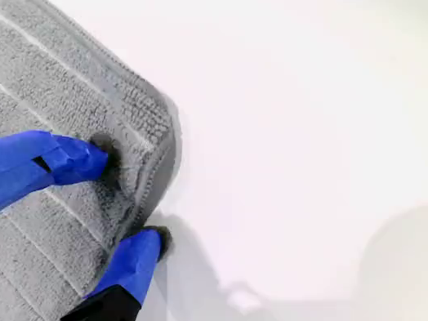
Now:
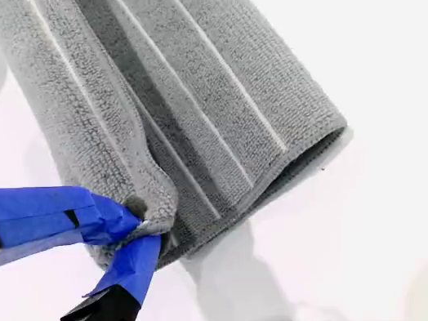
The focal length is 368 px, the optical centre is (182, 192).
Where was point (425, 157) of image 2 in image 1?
out of view
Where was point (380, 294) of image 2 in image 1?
out of view
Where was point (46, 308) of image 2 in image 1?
out of view
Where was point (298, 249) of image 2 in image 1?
out of view
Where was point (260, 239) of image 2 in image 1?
out of view
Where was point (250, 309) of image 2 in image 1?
out of view
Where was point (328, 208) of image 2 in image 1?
out of view
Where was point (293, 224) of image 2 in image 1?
out of view
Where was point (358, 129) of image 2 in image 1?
out of view
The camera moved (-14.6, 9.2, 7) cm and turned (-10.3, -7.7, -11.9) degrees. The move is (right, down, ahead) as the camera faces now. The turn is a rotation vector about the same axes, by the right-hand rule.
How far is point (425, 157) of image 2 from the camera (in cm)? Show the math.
Same point in image 1: out of view, so can't triangulate
Depth ≈ 13.9 cm
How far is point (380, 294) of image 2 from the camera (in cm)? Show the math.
Same point in image 1: out of view, so can't triangulate
Depth ≈ 15.2 cm
